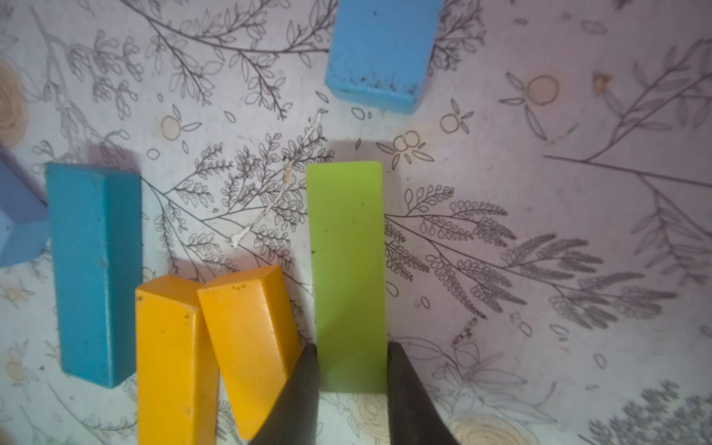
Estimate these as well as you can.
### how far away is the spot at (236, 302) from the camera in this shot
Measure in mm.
89mm.

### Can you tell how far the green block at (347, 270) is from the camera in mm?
81mm.

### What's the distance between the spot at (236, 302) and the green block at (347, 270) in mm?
43mm.

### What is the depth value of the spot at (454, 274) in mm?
89mm.

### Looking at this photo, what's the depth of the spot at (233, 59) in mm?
93mm.

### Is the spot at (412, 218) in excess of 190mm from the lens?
No.

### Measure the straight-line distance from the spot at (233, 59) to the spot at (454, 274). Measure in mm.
110mm.

